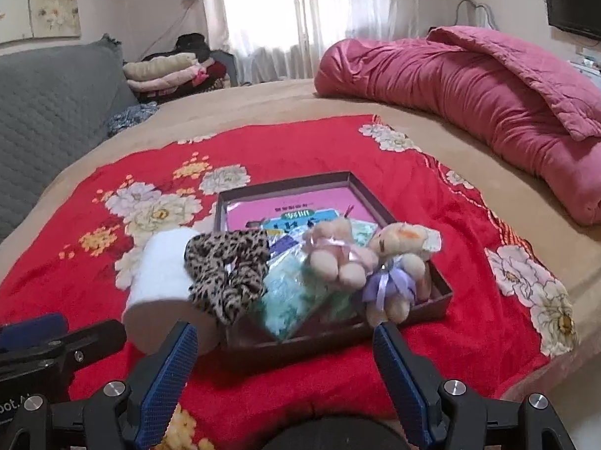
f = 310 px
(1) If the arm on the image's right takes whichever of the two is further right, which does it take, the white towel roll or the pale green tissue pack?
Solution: the pale green tissue pack
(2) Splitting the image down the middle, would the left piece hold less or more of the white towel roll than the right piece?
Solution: more
